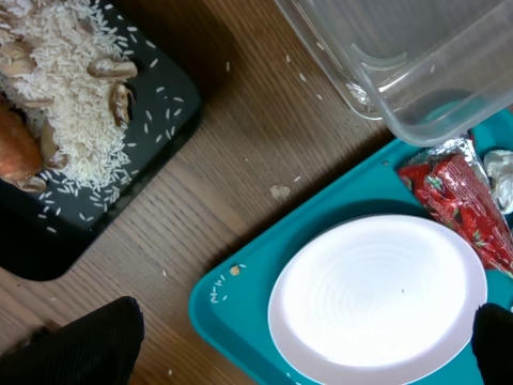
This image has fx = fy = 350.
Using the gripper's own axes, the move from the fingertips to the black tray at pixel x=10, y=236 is 216mm left, 66mm down and 138mm forward.
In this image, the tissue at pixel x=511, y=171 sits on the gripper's right.
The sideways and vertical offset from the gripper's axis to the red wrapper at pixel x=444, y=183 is 96mm right and 29mm down.
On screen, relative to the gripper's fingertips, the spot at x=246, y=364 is lower.
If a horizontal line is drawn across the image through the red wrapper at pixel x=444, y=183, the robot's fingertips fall below it.
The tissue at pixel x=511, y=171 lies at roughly 248mm from the camera.
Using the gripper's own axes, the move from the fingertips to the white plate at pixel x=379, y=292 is 63mm right, 140mm down and 165mm forward.
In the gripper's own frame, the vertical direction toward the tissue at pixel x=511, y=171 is down.
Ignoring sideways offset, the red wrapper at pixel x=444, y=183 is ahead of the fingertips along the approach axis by 153mm.
